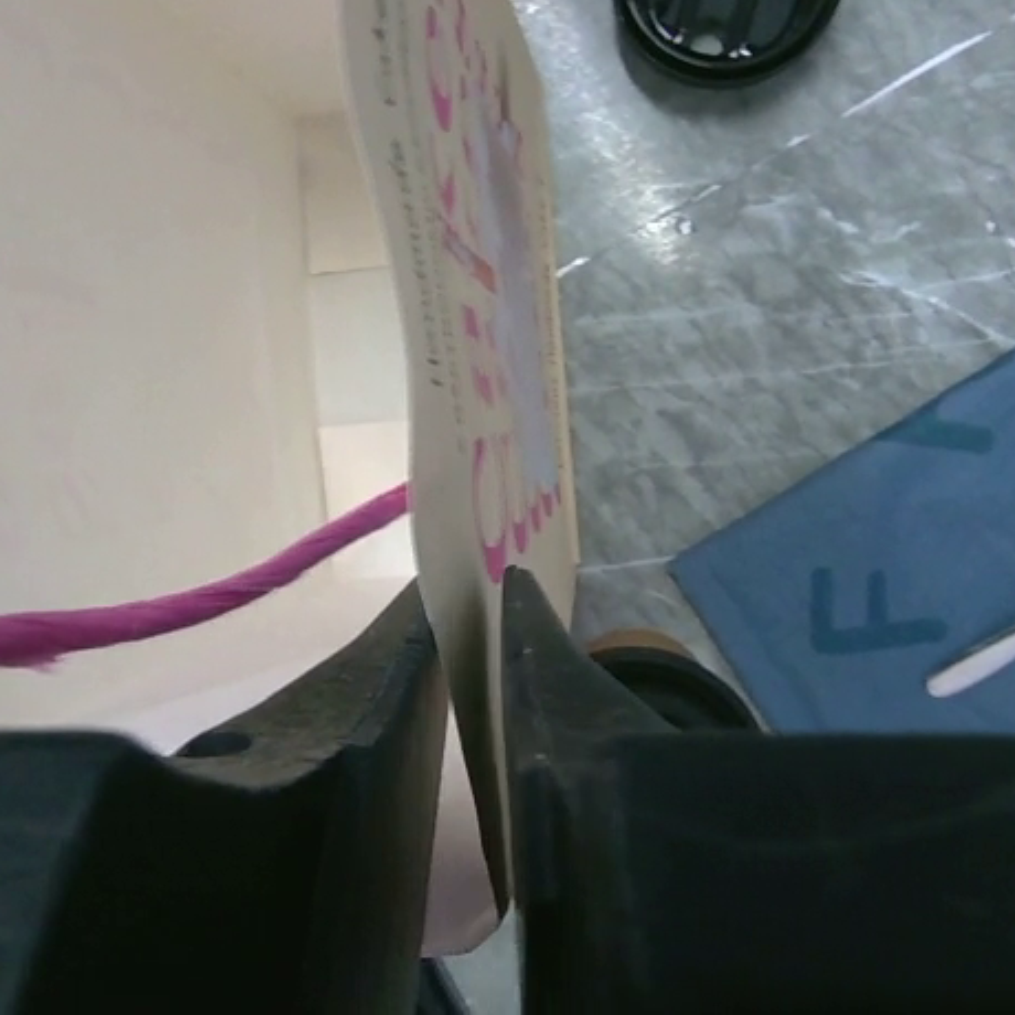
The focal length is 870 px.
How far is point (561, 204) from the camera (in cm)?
37.0
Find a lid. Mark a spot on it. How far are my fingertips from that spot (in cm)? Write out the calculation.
Where the fingertips would meet: pixel (473, 589), depth ≈ 14.9 cm
Lid: pixel (716, 20), depth ≈ 35.1 cm
Ahead = object depth − fingertip depth = 35.1 − 14.9 = 20.2 cm
Right of the fingertips ≈ 9.2 cm
Down from the fingertips ≈ -20.6 cm
Total distance = √(ahead² + right² + down²) = √(20.2² + 9.2² + (-20.6)²) = 30.3 cm
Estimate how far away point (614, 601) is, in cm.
38.2
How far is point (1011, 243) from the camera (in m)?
0.346
